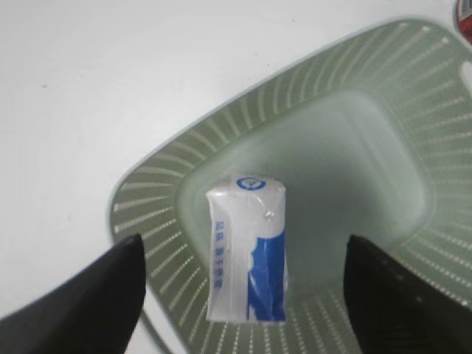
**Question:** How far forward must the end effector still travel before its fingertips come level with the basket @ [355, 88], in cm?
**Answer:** about 16.8 centimeters

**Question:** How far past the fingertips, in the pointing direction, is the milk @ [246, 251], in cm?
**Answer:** about 4.5 centimeters

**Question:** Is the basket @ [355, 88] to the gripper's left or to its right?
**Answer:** right

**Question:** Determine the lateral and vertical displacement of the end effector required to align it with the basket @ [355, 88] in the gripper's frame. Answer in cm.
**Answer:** right by 8.2 centimeters and up by 3.3 centimeters

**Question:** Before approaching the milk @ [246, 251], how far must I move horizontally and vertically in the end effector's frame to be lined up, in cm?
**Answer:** right by 0.2 centimeters and down by 2.5 centimeters

